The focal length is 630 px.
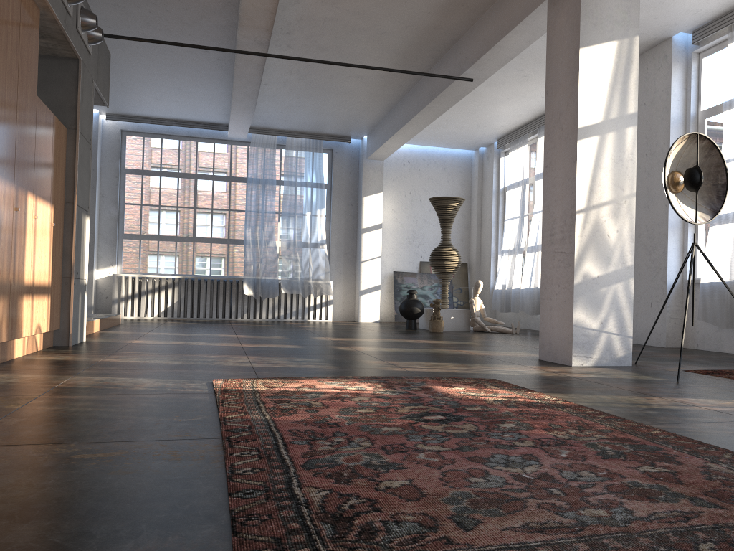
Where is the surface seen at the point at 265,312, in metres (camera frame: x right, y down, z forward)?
(-2.65, 0.47, 13.08)

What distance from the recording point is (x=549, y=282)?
5.75 metres

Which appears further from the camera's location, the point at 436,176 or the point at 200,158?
the point at 436,176

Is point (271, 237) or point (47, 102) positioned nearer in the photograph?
point (47, 102)

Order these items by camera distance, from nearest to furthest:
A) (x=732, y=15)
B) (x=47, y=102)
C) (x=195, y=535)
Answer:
(x=195, y=535) < (x=47, y=102) < (x=732, y=15)

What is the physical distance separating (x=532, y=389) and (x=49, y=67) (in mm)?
5294

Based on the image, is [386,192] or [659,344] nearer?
[659,344]

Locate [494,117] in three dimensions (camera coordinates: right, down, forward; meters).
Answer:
(1.87, -3.22, 11.89)

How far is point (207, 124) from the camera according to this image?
12.8 m

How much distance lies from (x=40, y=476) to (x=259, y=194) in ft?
38.8

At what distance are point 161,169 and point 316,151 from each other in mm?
3161

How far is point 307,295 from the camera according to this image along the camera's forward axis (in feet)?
41.3

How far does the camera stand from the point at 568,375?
4.65 metres

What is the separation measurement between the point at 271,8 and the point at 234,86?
8.75ft

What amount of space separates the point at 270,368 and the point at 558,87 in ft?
11.6

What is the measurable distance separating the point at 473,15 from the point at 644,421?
616 centimetres

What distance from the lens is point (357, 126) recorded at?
42.0 ft

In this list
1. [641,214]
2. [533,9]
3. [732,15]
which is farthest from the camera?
[641,214]

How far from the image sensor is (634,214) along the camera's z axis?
18.1 ft

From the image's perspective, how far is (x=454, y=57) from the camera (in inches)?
338

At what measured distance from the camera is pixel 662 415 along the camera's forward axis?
3.08m

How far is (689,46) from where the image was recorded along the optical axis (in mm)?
8132

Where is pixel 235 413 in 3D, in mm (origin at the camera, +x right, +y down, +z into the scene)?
(-688, 539, 2758)
